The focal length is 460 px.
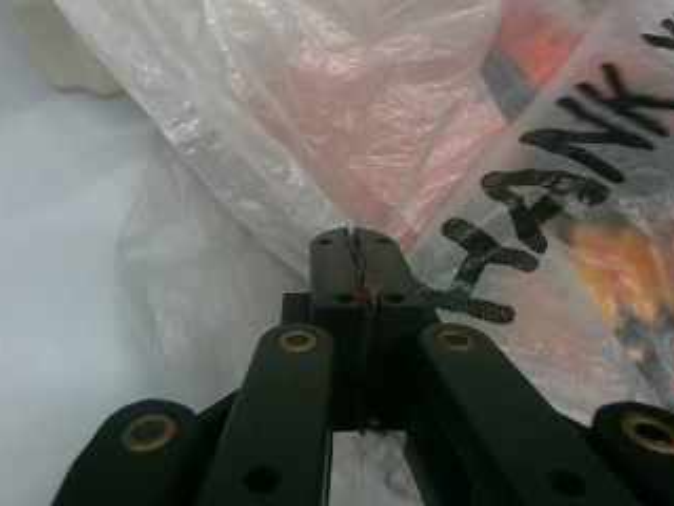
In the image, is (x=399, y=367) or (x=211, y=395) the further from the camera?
(x=211, y=395)

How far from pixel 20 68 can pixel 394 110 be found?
184mm

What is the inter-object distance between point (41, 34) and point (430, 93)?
16.9 cm

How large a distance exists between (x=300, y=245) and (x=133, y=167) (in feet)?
0.283

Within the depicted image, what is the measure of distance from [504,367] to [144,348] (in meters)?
0.123

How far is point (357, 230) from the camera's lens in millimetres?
123

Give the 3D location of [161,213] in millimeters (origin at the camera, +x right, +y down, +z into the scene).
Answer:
(-71, -16, 179)

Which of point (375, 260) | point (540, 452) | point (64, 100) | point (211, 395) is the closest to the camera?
point (540, 452)

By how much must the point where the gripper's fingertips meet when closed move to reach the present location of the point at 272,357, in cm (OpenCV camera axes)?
(-1.2, 1.4, -4.2)

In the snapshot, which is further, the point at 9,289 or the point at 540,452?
the point at 9,289

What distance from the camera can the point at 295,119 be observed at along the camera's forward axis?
0.630 ft

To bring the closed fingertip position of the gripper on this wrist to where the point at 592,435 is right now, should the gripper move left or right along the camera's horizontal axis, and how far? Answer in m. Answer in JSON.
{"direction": "right", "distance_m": 0.031}

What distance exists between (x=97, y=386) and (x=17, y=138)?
0.123 m

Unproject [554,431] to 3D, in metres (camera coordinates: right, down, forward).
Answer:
(0.026, 0.022, 0.057)

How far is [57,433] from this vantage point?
135mm

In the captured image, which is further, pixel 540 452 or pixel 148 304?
pixel 148 304

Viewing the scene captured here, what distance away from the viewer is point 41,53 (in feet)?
0.614

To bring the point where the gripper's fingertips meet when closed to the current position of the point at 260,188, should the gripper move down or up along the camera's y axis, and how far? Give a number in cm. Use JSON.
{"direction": "up", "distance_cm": 2.6}

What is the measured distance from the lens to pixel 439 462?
7.3 centimetres

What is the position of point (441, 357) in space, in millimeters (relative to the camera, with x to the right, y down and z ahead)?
(16, 16, 72)

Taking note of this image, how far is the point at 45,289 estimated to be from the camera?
15.8 cm

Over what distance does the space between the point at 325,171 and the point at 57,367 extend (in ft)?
0.392

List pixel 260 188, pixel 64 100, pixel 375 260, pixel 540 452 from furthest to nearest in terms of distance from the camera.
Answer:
pixel 64 100 → pixel 260 188 → pixel 375 260 → pixel 540 452

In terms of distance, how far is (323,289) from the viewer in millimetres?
87

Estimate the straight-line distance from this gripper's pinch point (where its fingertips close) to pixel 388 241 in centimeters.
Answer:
1.1

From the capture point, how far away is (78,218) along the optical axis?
17.5 cm

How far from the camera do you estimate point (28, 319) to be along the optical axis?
151 millimetres
